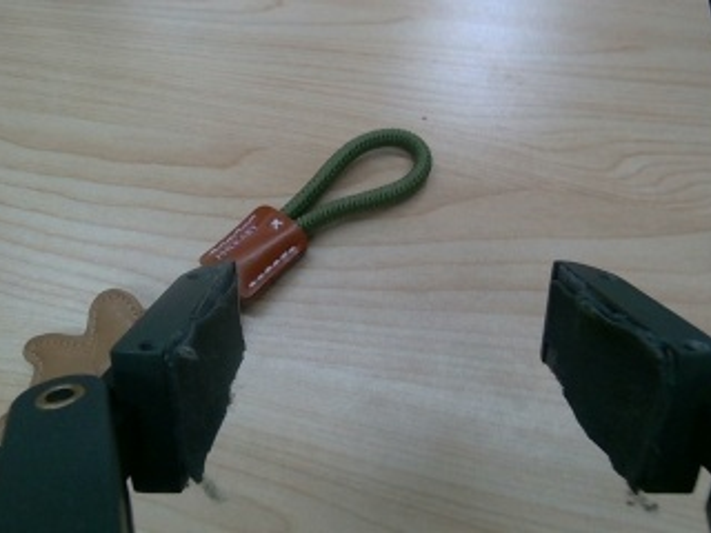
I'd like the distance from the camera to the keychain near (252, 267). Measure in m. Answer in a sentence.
In camera coordinates, the keychain near (252, 267) has a depth of 0.162 m.

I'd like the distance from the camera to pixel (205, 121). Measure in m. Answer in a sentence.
In camera coordinates, pixel (205, 121) has a depth of 0.208 m.

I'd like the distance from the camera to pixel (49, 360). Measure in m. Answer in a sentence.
In camera coordinates, pixel (49, 360) has a depth of 0.152 m.

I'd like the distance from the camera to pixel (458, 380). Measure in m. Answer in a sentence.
In camera coordinates, pixel (458, 380) has a depth of 0.156 m.

